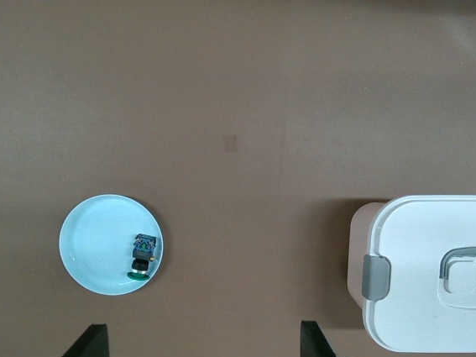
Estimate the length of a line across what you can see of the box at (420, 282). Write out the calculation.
True span ≈ 23.3 cm
Endpoints: (420, 195), (420, 352)
Apparent span = 352 − 195 = 157 px
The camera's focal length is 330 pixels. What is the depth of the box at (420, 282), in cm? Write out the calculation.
Depth = focal length × true span ÷ apparent span = 330 × 23.3 ÷ 157 = 49.0 cm
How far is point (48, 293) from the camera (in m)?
0.60
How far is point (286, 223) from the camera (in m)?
0.61
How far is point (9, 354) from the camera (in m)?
0.61
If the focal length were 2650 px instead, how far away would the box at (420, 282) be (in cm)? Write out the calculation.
Depth = focal length × true span ÷ apparent span = 2650 × 23.3 ÷ 157 = 393.3 cm
